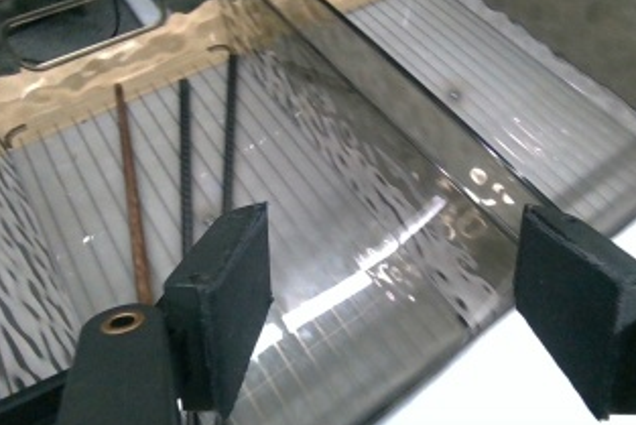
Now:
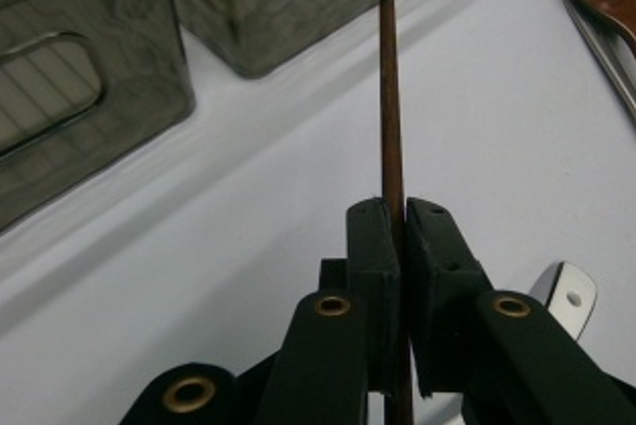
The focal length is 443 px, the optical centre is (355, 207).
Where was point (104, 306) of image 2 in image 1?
out of view
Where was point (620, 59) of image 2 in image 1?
out of view
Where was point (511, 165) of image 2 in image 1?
out of view
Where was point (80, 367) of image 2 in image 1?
out of view
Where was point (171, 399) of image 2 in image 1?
on the gripper
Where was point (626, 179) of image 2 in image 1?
out of view
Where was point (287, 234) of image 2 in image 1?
out of view
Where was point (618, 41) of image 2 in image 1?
out of view
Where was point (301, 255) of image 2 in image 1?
out of view
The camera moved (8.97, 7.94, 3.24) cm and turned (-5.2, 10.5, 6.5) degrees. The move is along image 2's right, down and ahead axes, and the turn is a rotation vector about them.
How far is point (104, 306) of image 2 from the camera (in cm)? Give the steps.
Same point in image 1: out of view, so can't triangulate
Depth by eye ~ 15.0 cm
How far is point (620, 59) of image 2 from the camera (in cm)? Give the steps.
Same point in image 1: out of view, so can't triangulate
Depth by eye ~ 23.7 cm
